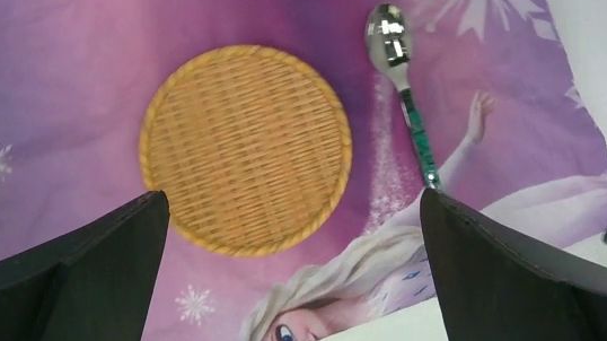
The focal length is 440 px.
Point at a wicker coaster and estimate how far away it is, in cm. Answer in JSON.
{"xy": [245, 143], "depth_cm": 38.7}
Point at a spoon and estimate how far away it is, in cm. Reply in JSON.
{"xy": [388, 36], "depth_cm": 38.0}
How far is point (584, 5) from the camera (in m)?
0.41
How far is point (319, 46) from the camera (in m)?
0.39
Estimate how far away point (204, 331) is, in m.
0.39
